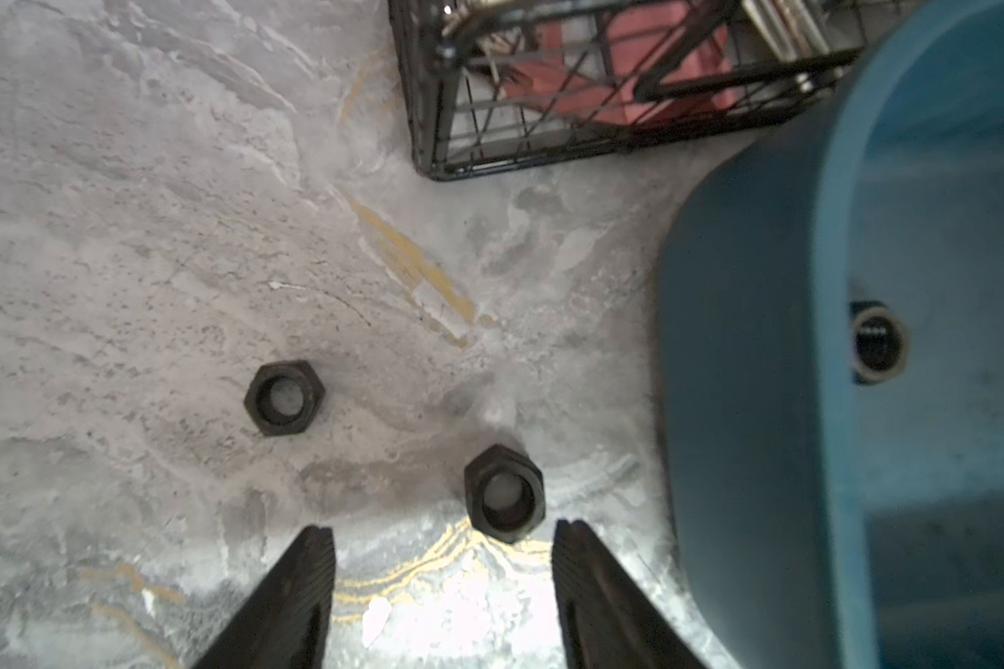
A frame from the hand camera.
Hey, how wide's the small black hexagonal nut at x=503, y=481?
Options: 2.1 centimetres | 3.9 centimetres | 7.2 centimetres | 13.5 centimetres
2.1 centimetres
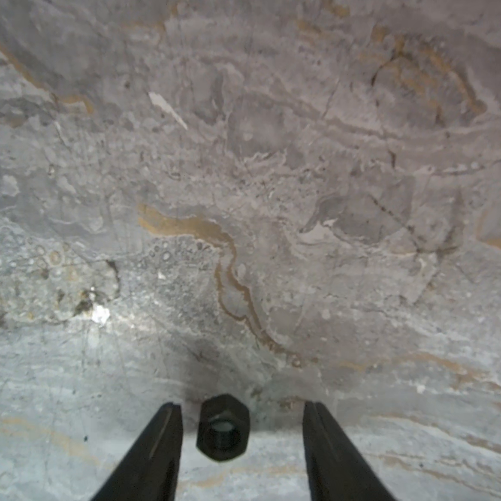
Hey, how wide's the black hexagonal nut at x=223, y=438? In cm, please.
1.7 centimetres
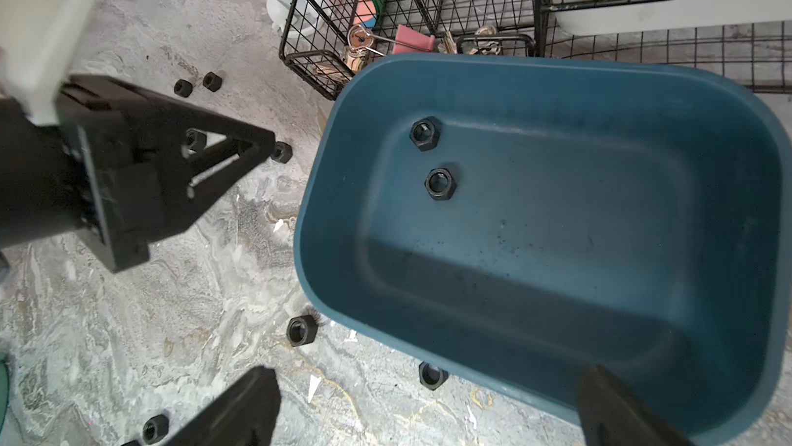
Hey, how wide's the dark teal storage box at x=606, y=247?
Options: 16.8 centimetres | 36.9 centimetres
16.8 centimetres
